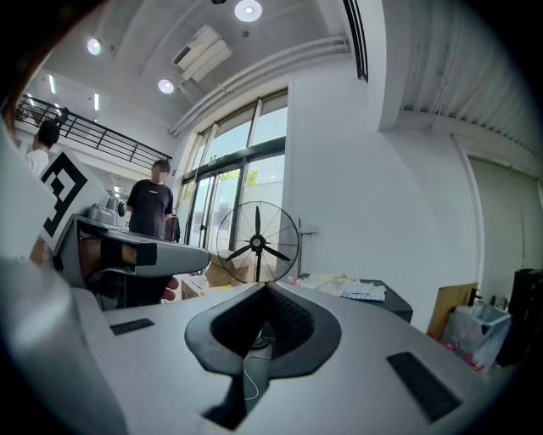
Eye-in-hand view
Of the surface at (x=360, y=293) and the surface at (x=334, y=171), the camera is farther from the surface at (x=334, y=171).
The nearer to the camera, of the surface at (x=282, y=289) and the surface at (x=201, y=220), is the surface at (x=282, y=289).
In the real scene, the surface at (x=201, y=220) and the surface at (x=282, y=289) are separated by 276.1 centimeters, point to point.
Taking depth into account, the surface at (x=271, y=156) and the surface at (x=386, y=265) are 205.6 centimeters apart.
In this image, the depth of the surface at (x=354, y=185) is roughly 107.6 centimeters.
From the camera, the surface at (x=271, y=156) is more distant than the surface at (x=386, y=265) by 114.9 centimeters.
